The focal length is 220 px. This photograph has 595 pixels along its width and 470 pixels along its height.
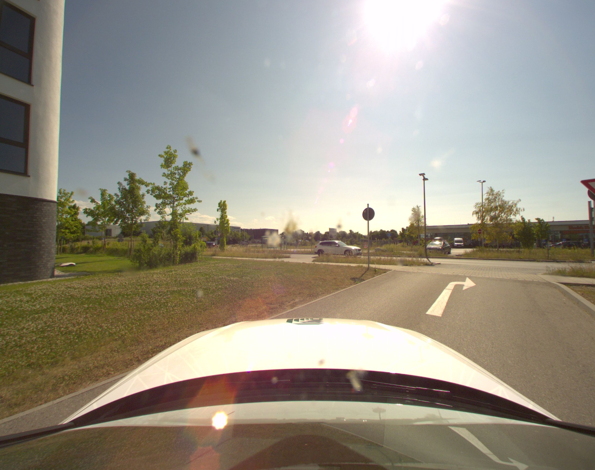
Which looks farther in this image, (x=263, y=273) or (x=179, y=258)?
(x=179, y=258)

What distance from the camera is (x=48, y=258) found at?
8.20 meters

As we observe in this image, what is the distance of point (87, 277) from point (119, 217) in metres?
9.73

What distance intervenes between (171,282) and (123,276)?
2.94 metres

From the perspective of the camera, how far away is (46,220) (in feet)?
26.6

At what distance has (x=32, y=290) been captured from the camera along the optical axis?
5.84 meters

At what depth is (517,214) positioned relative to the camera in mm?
25558

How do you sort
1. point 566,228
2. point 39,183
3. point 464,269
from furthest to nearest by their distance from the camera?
point 566,228 → point 464,269 → point 39,183

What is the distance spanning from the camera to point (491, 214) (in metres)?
27.5

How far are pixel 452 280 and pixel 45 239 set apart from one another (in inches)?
562

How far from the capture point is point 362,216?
10.3 meters

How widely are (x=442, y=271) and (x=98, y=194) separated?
2811 centimetres

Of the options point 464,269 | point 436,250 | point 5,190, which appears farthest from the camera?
point 436,250

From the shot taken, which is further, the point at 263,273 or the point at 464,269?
the point at 464,269

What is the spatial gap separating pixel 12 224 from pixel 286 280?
927 cm

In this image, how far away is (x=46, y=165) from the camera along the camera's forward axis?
8.14 m

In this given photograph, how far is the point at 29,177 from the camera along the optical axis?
7.74 meters

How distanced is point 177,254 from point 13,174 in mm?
6399

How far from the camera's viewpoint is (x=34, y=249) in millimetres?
7823

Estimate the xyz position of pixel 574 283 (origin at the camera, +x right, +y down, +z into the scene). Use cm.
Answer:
(797, 144, 650)

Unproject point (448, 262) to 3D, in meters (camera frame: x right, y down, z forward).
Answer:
(9.82, 1.88, 14.90)

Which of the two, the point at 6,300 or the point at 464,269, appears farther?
the point at 464,269

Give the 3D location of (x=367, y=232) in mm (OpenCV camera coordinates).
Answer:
(2961, -68, 9981)
